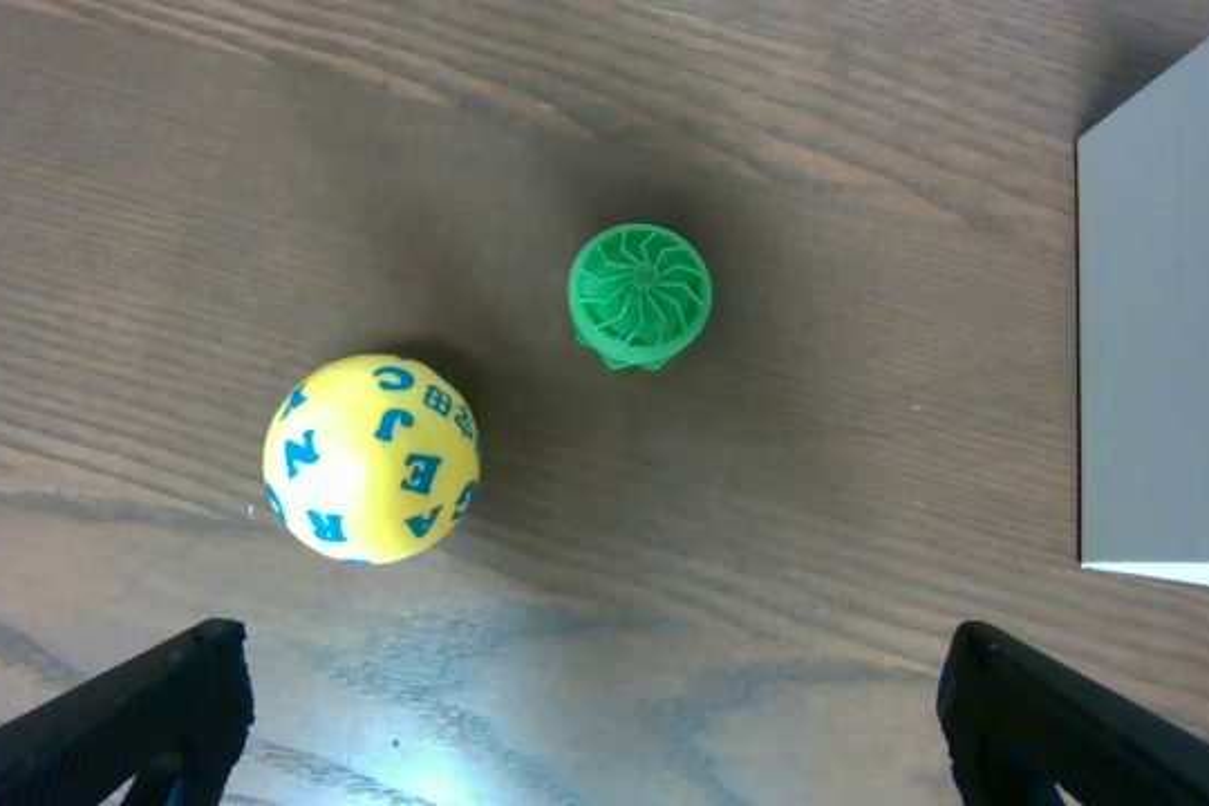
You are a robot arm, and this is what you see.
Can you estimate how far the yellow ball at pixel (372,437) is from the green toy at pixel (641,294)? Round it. 4 in
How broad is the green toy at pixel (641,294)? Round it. 2 in
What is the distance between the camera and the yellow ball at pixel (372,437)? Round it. 8 in
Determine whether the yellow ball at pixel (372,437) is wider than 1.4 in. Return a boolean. True
